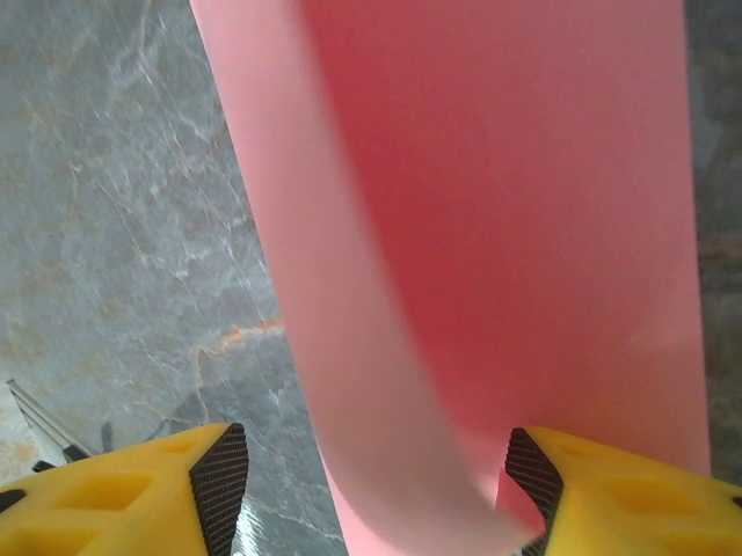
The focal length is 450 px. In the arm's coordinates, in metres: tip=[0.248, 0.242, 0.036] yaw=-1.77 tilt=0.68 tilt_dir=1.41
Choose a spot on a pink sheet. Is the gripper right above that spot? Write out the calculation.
Pink sheet: pixel (467, 168)
Where the gripper would land: (428, 395)
Offset right in the image ≈ 0.004 m
Offset up in the image ≈ 0.055 m
Image right, in the arm's axes = (cos(yaw), sin(yaw)) = (cos(-1.77), sin(-1.77)) = (-0.198, -0.980)
Image up, in the arm's axes = (-sin(yaw), cos(yaw)) = (0.980, -0.198)
Move = offset right · image right + offset up · image up = 0.004 · (-0.198, -0.980) + 0.055 · (0.980, -0.198) = (0.053, -0.015) m
Goal = tip + move = (0.248, 0.242) + (0.053, -0.015) = (0.301, 0.227) m
Length of the move = √(0.053² + (-0.015)²) = 0.055 m
Lined up (within 0.02 m)? 0.055 ≥ 0.02, so no
